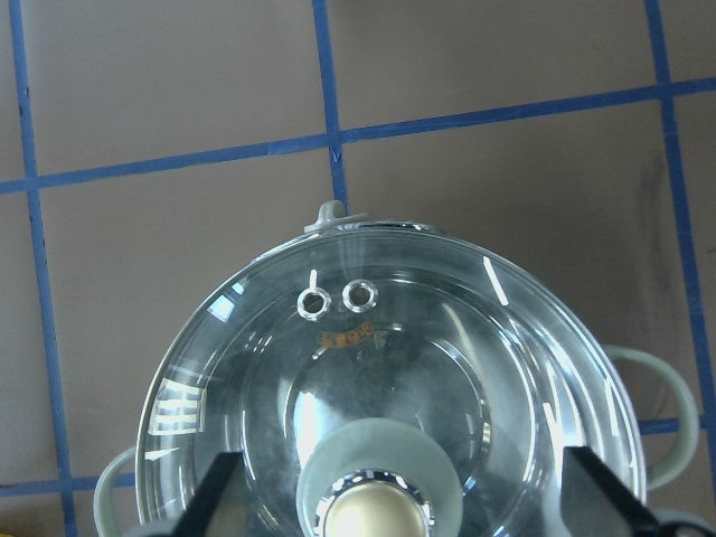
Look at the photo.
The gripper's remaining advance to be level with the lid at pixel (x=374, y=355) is 17cm.
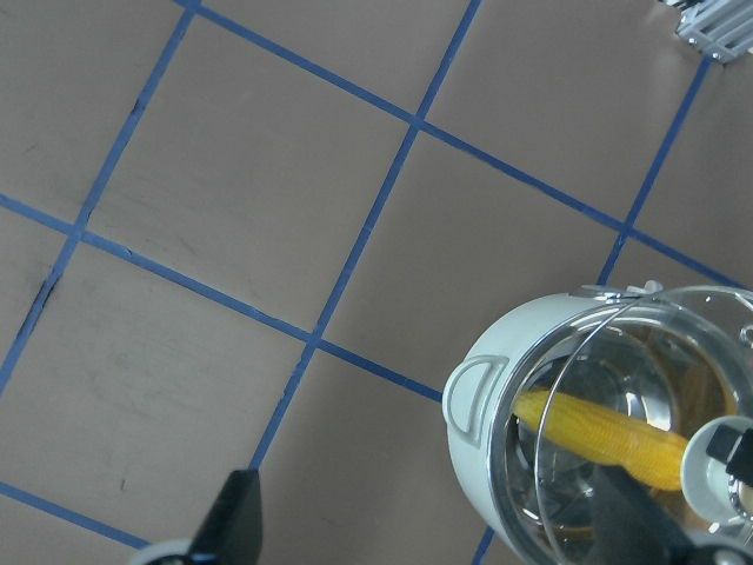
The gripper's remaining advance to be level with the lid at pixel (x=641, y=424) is 31cm.
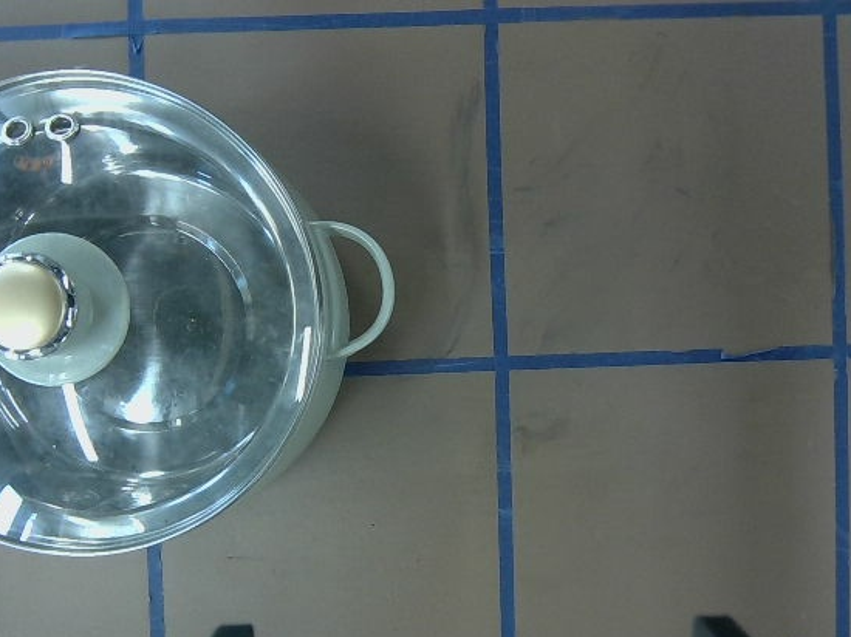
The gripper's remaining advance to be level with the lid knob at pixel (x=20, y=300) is 15cm.
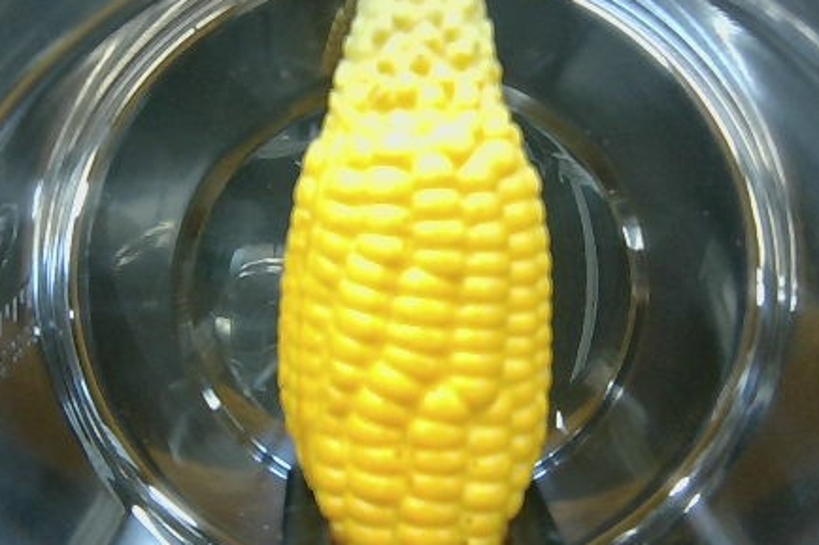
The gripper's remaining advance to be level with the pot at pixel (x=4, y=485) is 4cm.
